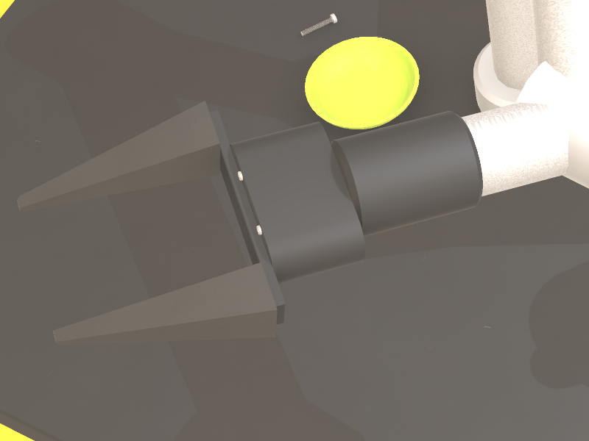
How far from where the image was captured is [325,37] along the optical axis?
1370 millimetres

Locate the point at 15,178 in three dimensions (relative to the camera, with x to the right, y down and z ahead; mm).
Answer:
(-220, -33, 1345)

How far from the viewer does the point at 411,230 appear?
1.254 metres

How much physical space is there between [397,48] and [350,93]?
1.97 inches

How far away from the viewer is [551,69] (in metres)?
0.929

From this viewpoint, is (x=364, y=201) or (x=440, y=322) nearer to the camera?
(x=364, y=201)

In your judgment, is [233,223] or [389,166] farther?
[233,223]

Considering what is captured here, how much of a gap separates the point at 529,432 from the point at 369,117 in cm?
29.4

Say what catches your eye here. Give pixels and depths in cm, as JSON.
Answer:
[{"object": "bowl", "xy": [362, 82], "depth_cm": 133.3}]

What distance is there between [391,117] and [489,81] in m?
0.078

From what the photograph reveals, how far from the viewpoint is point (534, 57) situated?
4.052ft

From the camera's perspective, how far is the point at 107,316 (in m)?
0.868

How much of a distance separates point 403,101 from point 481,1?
0.394 feet

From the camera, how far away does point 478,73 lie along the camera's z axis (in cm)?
128.0

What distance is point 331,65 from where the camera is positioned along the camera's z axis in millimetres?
1339

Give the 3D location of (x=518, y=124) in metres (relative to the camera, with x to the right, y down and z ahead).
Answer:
(0.120, -0.051, 0.912)

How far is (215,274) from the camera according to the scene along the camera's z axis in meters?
1.262

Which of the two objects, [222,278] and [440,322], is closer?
[222,278]
